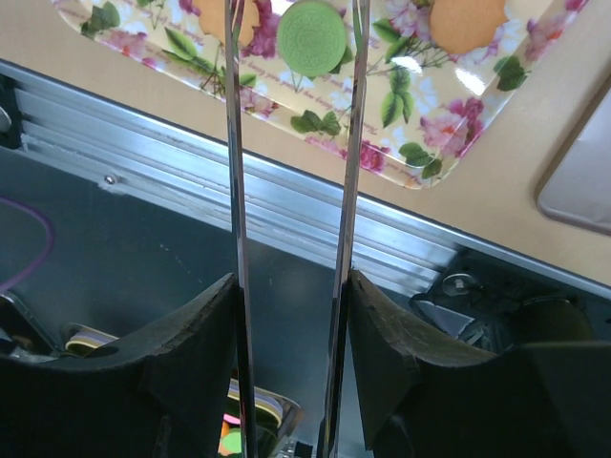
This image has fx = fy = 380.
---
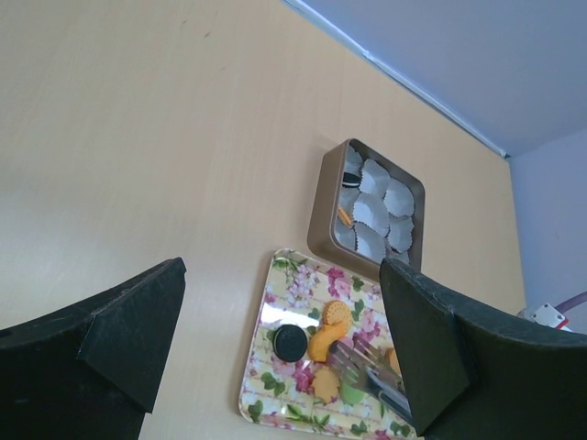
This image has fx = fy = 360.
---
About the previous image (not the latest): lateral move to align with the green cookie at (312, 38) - right: 0.9cm
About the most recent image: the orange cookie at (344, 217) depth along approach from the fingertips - 26.2cm
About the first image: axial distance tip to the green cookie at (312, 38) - 15.9cm
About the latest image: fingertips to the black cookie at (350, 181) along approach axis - 32.1cm
